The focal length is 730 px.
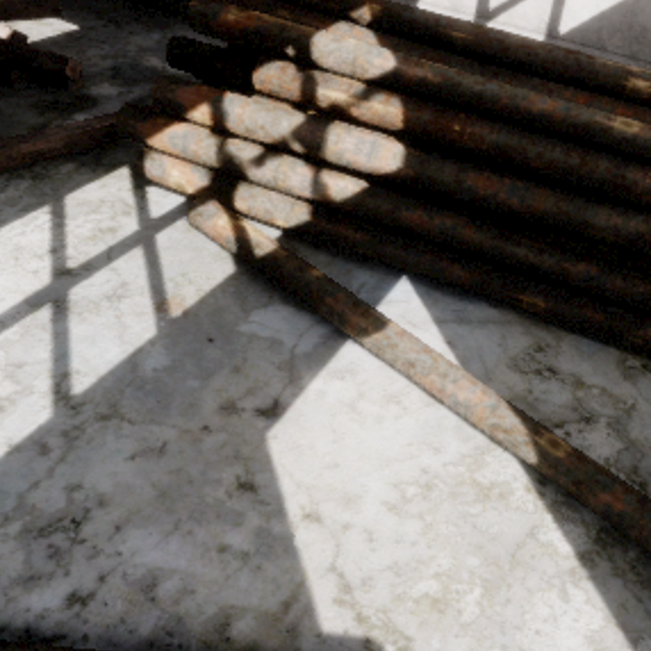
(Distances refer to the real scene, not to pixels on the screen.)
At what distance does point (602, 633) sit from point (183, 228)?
17.4 feet

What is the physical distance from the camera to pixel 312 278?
6.38 meters

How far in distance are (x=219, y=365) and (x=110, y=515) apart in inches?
60.2

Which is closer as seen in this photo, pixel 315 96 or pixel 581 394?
pixel 581 394

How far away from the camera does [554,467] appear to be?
485 cm

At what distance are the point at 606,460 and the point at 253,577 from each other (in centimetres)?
269

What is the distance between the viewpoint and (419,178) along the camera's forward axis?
6.60m

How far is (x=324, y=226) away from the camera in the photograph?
23.3 ft

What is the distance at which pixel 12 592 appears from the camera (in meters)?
4.32

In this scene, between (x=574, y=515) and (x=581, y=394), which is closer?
(x=574, y=515)

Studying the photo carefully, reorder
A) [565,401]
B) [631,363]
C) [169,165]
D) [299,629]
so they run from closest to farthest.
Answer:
[299,629]
[565,401]
[631,363]
[169,165]

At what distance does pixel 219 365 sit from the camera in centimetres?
590

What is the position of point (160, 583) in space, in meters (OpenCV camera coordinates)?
(-0.91, 1.50, 4.36)

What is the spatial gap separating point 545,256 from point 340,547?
328 centimetres

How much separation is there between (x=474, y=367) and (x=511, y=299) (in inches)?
36.0

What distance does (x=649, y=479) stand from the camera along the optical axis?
16.6 ft

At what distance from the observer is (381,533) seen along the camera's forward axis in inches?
183

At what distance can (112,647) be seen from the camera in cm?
406

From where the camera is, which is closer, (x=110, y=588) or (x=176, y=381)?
(x=110, y=588)

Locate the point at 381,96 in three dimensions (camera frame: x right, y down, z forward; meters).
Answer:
(0.55, -2.05, 6.67)

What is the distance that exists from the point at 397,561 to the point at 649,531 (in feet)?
5.40

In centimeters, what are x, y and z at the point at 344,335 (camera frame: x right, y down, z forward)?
(21, 10, 627)

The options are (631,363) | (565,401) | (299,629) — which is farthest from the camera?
(631,363)
